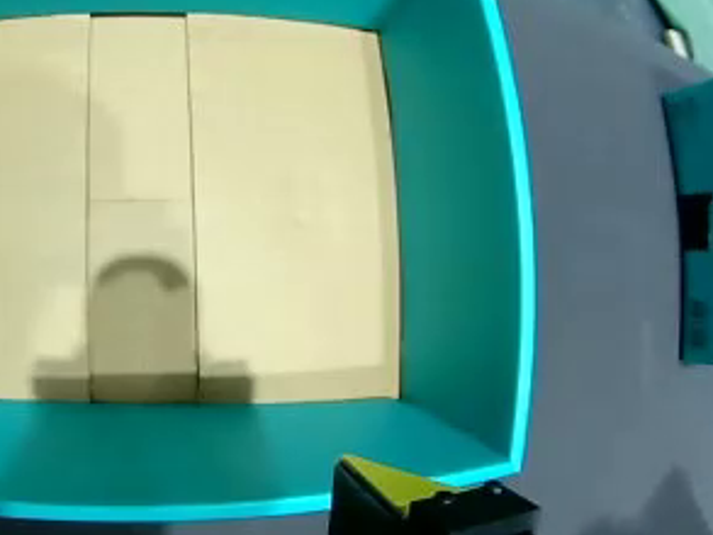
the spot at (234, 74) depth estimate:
0.325m
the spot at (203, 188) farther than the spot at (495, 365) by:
0.051m
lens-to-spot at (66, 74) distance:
0.282m
